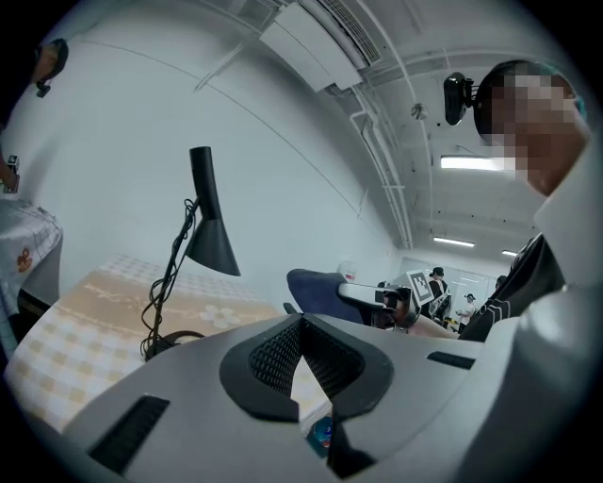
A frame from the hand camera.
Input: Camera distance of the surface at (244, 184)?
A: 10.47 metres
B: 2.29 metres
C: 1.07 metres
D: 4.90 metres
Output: C
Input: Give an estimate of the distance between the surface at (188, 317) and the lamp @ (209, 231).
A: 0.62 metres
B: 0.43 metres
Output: B
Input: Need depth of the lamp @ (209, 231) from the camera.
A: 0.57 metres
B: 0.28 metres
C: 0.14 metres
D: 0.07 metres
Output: B
